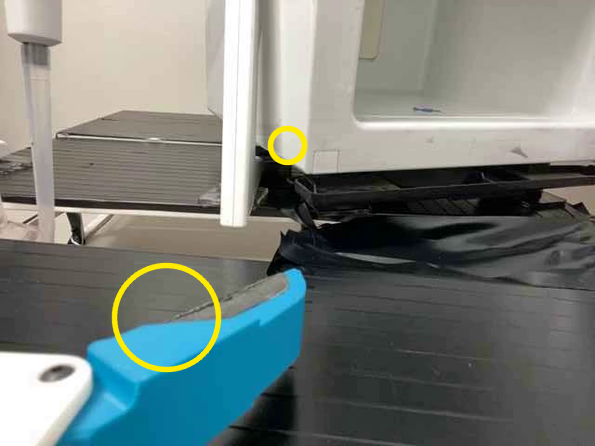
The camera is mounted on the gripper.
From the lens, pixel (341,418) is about 16 cm away.
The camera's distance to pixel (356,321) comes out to 22 cm.
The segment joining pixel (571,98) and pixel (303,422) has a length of 36 cm.
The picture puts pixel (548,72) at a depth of 38 cm.
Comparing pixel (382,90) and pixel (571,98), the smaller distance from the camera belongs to pixel (571,98).
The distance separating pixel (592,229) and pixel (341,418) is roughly 29 cm.
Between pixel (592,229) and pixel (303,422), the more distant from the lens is pixel (592,229).
